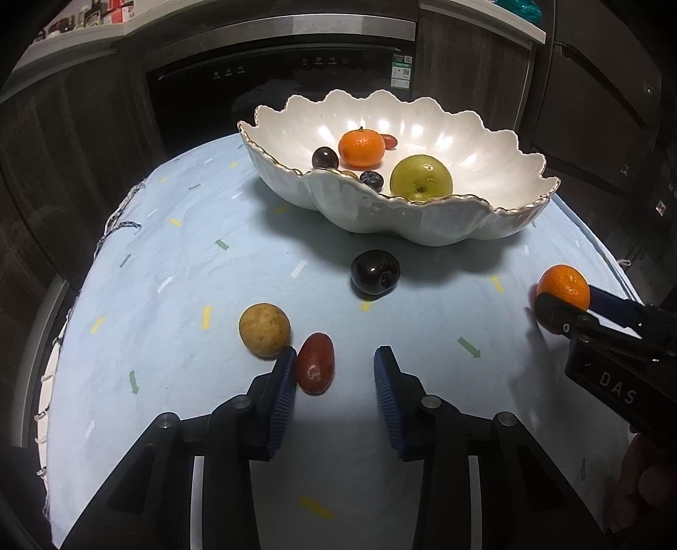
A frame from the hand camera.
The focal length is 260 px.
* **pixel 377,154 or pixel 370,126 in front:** pixel 377,154
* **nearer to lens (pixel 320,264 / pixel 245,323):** pixel 245,323
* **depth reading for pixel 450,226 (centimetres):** 12.0
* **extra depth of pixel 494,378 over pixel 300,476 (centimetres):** 2.6
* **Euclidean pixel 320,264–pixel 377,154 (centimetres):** 13.7
